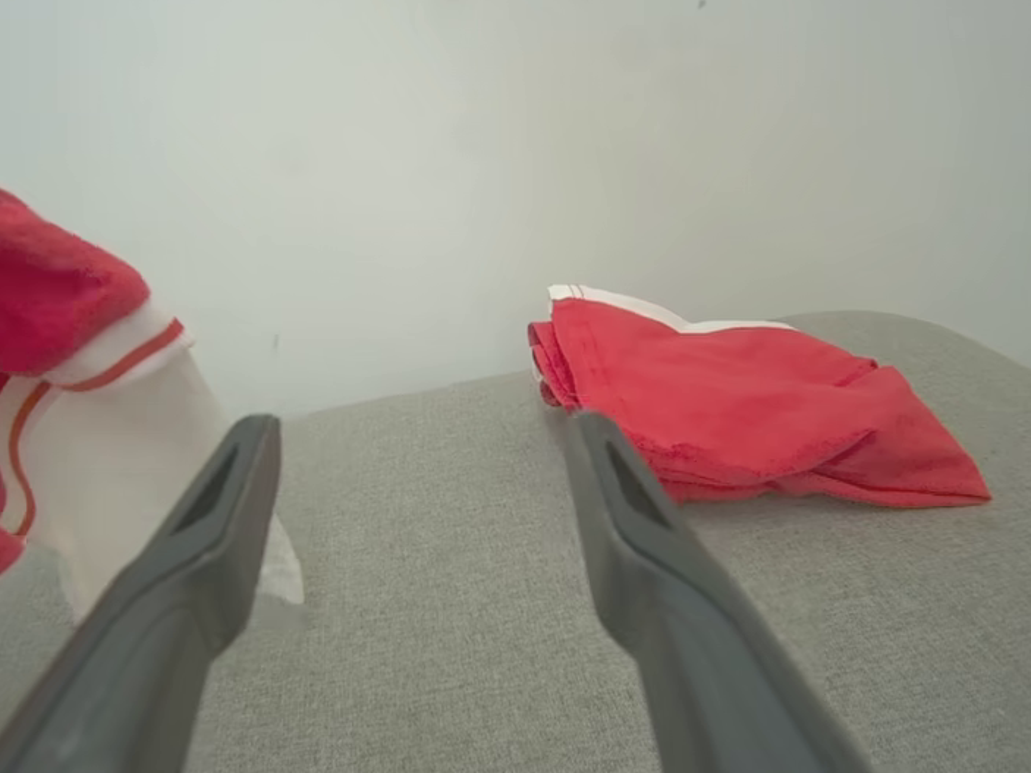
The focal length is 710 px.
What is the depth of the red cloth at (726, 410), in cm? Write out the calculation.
Real size: about 17.1 cm
Edge pixels: (541, 377), (967, 455)
Size in pixels = sqrt((967 - 541)^2 + (455 - 377)^2) = 433 px
Distance = focal length * real size / size in pixels = 710 * 17.1 / 433 = 28.0 cm
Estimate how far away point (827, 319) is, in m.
0.48
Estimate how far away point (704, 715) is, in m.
0.07
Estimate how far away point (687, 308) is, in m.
0.59
